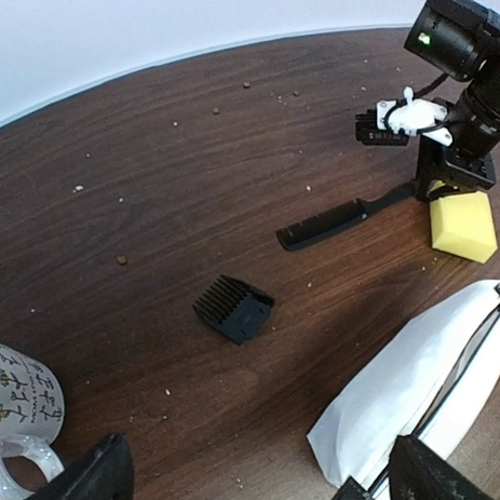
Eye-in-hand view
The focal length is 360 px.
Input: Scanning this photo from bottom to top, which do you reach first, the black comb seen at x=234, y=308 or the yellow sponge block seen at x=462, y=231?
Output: the black comb
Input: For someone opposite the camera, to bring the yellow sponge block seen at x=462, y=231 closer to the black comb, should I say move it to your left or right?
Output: right
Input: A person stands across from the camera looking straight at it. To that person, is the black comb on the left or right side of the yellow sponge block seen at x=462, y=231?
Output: right
